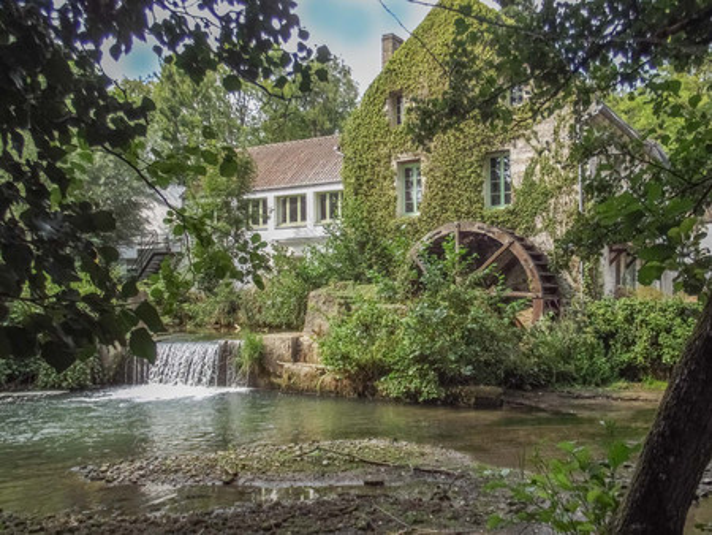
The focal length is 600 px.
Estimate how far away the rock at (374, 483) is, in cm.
468.4
